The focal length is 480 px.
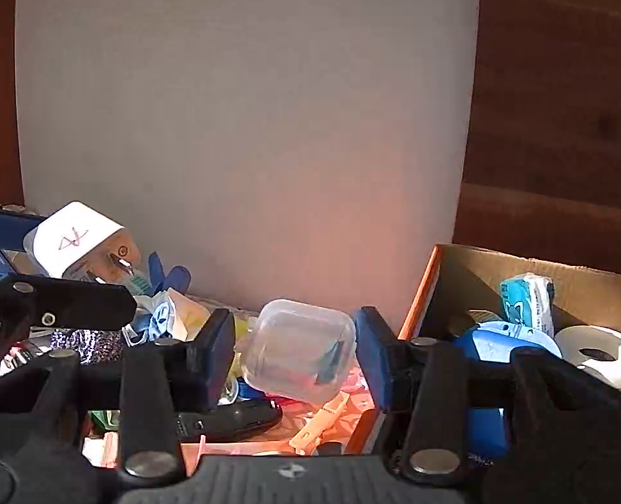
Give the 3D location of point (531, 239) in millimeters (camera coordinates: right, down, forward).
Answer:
(156, -7, 314)

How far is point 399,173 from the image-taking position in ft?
1.110

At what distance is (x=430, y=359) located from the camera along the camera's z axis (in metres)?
0.091

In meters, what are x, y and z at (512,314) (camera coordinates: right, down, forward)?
(0.117, 0.038, 0.261)

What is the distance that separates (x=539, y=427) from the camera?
0.210ft

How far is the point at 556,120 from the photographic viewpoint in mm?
279

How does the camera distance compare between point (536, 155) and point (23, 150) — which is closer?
point (536, 155)

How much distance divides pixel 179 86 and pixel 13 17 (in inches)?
10.14

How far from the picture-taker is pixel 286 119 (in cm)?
34.8

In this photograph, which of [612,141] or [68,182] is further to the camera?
[68,182]

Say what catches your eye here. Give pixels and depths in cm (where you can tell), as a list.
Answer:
- small clear plastic case [301,331]
- wooden panel [611,92]: 25.8 cm
- black remote [224,418]
- orange cardboard box [424,286]
- white roll [598,350]: 25.1 cm

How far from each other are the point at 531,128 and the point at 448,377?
25.8cm

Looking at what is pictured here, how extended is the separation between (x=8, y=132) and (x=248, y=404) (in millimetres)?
408

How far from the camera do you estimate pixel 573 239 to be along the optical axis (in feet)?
0.998

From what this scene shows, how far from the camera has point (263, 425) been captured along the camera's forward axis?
0.269m

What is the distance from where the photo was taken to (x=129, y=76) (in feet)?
1.231

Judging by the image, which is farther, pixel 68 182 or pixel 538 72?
pixel 68 182

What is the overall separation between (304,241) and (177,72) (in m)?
0.172
